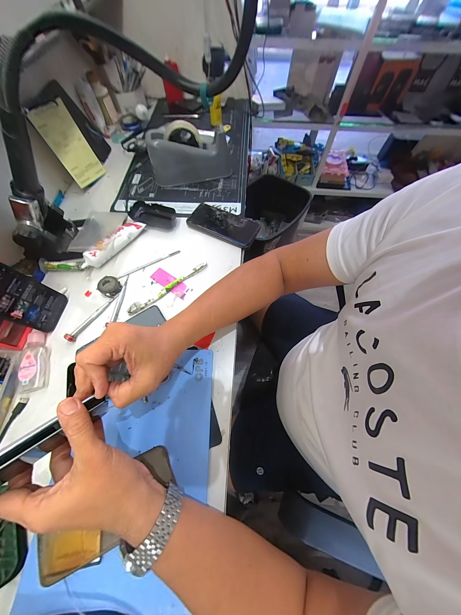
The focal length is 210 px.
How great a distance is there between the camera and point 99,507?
0.19 metres

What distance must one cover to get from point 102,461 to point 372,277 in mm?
348

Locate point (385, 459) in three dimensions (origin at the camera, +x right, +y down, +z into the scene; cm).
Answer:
(13.1, 12.8, 17.5)

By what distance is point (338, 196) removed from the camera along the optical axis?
1294 mm

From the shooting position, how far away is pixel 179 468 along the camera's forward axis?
0.29m

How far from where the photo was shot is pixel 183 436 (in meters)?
0.31

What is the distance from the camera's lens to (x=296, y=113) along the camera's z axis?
110.5cm

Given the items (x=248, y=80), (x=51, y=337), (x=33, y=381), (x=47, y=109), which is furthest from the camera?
(x=248, y=80)

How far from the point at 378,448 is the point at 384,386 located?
0.175ft

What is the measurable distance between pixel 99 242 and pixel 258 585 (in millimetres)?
573

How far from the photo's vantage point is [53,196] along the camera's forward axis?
54.6cm

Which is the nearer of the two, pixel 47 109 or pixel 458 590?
pixel 458 590

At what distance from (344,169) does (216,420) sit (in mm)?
1520

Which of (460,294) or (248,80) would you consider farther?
(248,80)

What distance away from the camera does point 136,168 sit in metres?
0.60

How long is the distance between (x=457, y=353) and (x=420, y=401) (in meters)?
0.05

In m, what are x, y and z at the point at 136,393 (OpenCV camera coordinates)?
(-0.107, 0.098, 0.236)

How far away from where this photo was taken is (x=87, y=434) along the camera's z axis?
20.8cm

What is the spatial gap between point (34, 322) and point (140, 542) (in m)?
0.37

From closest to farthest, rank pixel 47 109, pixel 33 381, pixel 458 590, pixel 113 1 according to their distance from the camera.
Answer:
pixel 458 590
pixel 33 381
pixel 47 109
pixel 113 1

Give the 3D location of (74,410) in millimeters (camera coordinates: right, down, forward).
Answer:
(-161, 107, 214)

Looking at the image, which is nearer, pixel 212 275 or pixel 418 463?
pixel 418 463

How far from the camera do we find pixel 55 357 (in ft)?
1.21
